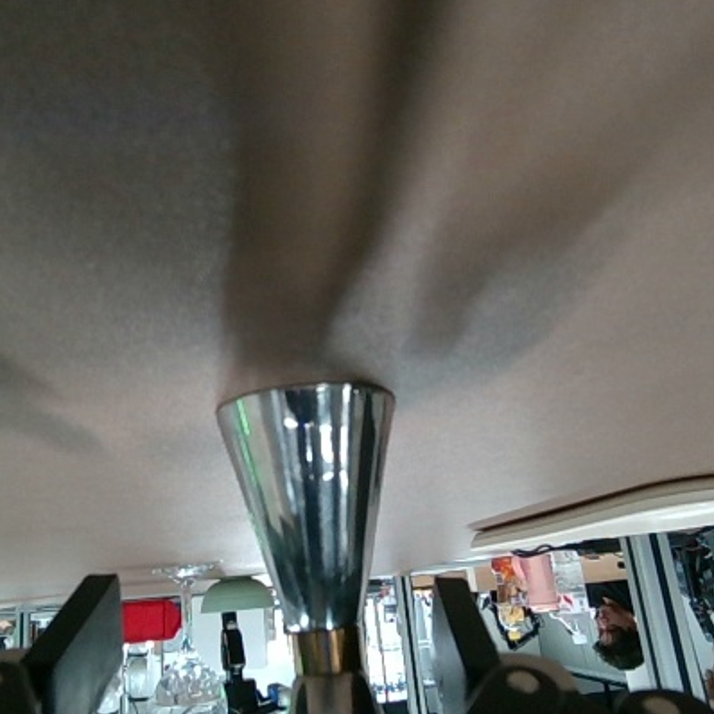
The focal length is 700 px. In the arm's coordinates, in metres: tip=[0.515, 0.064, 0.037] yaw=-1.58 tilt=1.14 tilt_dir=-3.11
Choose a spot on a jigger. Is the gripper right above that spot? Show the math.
Jigger: pixel (309, 469)
Spot straight below the gripper: (256, 434)
Error right in the picture ≈ 0.013 m
Error up in the picture ≈ 0.034 m (as if seen from straight overhead; perspective puts the point's pixel below the landing spot)
Picture right, in the arm's axes = (cos(yaw), sin(yaw)) = (cos(-1.58), sin(-1.58)) = (-0.009, -1.000)
Picture up, in the arm's axes = (-sin(yaw), cos(yaw)) = (1.000, -0.009)
Move = error right × picture right + error up × picture up = 0.013 × (-0.009, -1.000) + 0.034 × (1.000, -0.009) = (0.034, -0.013) m
New position = tip + move = (0.515, 0.064) + (0.034, -0.013) = (0.549, 0.051) m
Distance to move = √(0.034² + (-0.013)²) = 0.036 m
Lined up (within 0.02 m)? 0.036 ≥ 0.02, so no
